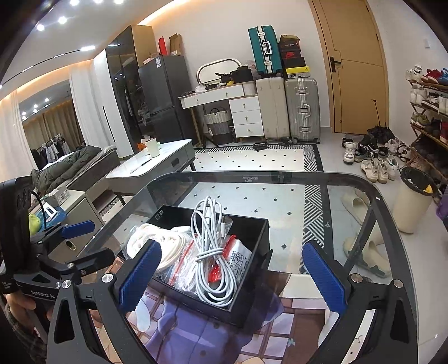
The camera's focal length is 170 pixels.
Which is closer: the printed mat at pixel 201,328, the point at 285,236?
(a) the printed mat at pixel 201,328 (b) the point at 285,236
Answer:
a
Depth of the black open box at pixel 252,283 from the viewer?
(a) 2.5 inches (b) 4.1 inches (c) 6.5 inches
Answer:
c
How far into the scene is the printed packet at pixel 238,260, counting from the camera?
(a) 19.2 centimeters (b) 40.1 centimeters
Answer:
a
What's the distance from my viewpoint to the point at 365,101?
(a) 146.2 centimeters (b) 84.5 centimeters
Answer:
a
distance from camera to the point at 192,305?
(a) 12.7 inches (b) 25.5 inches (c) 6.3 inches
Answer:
c
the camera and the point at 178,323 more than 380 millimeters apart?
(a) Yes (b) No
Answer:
b
